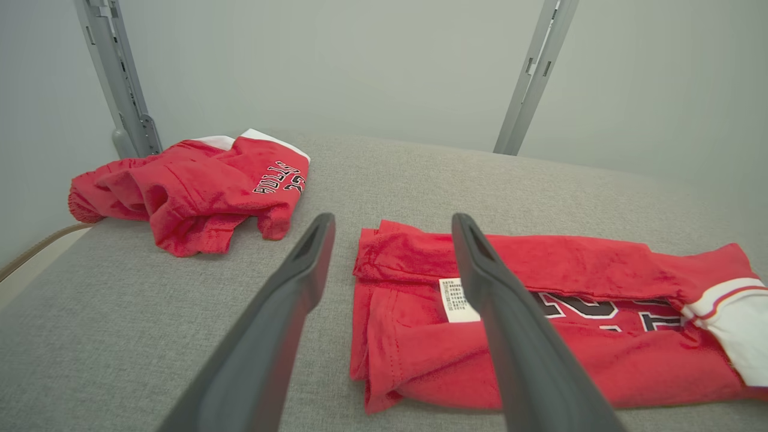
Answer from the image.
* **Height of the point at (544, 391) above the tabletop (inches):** 5.9
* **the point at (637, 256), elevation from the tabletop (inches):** 1.5
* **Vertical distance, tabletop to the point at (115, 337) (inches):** 0.0
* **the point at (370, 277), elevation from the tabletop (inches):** 0.6
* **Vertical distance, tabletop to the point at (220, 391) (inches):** 5.7
